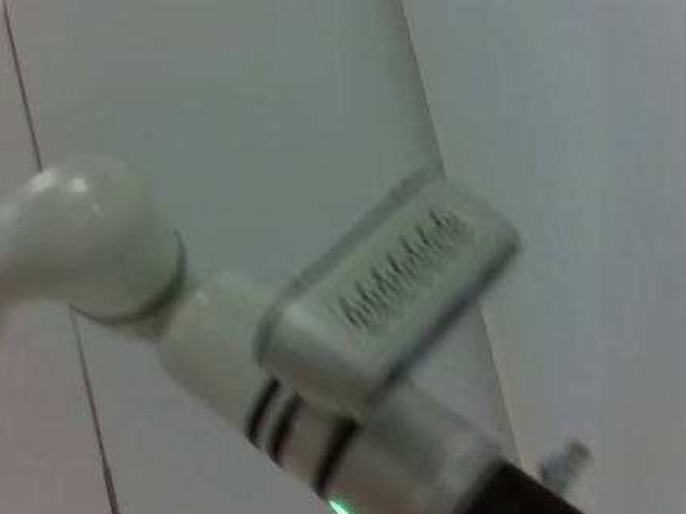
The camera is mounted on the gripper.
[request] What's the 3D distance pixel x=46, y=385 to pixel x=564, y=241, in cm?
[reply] 46.8 centimetres
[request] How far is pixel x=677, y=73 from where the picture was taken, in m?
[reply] 0.765 metres
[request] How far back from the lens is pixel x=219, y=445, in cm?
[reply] 86.8 centimetres
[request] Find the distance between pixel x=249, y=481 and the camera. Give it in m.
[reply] 0.875 metres
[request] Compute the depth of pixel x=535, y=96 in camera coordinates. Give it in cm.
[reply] 85.3 centimetres
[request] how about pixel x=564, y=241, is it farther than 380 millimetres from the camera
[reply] Yes
